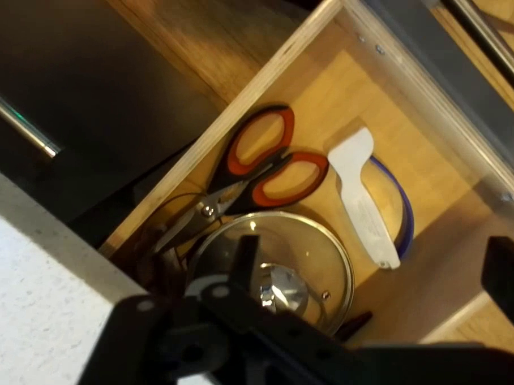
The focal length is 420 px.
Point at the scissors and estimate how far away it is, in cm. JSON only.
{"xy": [240, 178], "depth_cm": 41.3}
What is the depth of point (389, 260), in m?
0.419
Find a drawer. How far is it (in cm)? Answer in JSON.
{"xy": [371, 69], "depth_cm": 38.2}
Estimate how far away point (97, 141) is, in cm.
47.3
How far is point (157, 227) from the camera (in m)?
0.426
